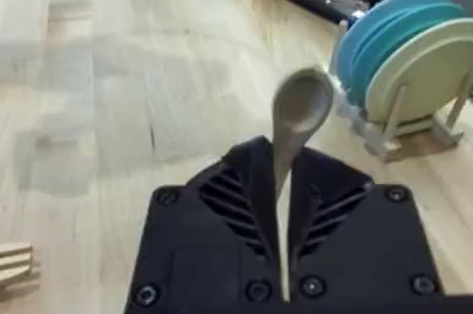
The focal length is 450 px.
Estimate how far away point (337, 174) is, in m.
0.16
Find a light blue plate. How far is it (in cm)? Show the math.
Pixel: (392, 34)
Endpoints: (350, 84), (442, 3)
Apparent size = √((442 - 350)² + (84 - 3)²) = 123 px
Physical size ≈ 9.3 cm
Distance from the camera = focal length × physical size / apparent size = 450 × 9.3 / 123 = 34.0 cm
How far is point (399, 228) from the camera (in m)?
0.13
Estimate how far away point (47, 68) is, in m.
0.44
